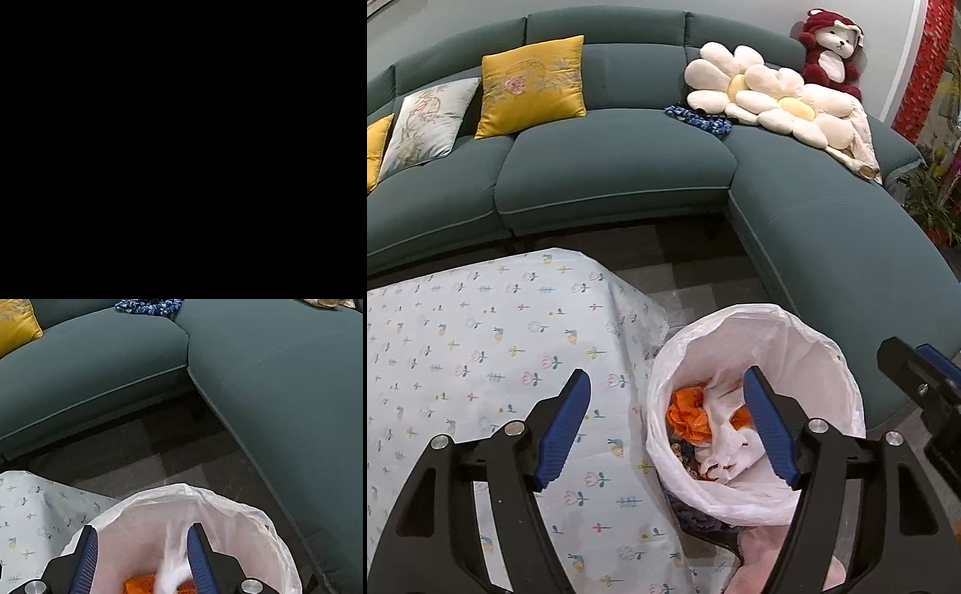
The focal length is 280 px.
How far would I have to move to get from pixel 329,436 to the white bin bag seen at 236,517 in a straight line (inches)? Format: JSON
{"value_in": 10.8}

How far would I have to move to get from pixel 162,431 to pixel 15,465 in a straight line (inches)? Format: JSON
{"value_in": 23.6}

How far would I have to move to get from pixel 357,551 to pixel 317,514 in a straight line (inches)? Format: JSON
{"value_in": 3.7}

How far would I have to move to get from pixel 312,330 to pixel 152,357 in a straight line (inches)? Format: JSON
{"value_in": 18.4}

